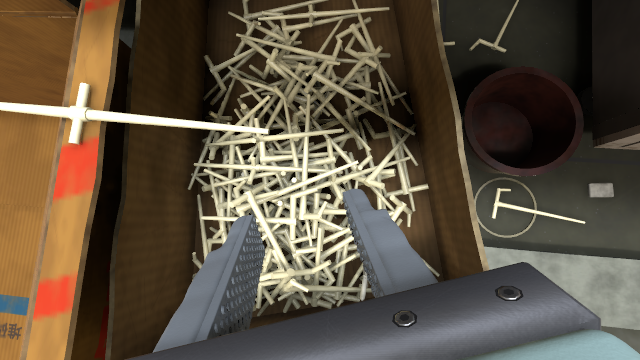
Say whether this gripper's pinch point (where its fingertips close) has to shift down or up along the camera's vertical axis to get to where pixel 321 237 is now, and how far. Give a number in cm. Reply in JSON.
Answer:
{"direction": "down", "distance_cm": 4.5}

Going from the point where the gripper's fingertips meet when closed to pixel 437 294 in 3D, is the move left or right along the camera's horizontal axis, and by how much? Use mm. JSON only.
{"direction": "right", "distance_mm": 34}

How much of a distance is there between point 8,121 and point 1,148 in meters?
0.061

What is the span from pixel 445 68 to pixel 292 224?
0.746ft

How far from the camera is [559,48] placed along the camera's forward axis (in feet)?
2.078

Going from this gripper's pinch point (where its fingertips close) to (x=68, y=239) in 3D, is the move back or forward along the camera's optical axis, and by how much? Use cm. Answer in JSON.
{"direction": "forward", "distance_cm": 2.7}

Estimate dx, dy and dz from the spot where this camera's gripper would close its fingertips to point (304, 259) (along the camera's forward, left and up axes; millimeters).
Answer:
(221, 10, -74)

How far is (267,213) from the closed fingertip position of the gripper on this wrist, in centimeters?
21.6

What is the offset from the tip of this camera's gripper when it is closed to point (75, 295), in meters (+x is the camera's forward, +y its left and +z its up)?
(0.024, 0.144, -0.049)

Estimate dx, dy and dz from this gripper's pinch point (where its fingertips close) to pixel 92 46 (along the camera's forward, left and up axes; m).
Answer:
(0.042, 0.146, 0.114)

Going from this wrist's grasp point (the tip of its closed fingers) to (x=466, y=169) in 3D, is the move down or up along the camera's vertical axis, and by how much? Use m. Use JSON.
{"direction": "up", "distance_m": 0.033}

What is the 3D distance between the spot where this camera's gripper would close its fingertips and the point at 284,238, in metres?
0.231

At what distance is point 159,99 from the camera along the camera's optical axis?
0.374m

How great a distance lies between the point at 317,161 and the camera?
41.3 centimetres

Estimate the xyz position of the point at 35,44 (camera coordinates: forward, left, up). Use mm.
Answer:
(427, 366, 174)

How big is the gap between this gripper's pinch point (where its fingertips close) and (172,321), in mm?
92

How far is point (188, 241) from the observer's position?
443 mm

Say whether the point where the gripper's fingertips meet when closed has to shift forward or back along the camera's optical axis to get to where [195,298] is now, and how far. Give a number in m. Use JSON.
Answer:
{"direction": "back", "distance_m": 0.073}

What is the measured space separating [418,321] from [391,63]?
448 millimetres

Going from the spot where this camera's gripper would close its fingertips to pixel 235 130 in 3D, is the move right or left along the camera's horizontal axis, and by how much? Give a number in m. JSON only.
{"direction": "left", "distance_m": 0.043}
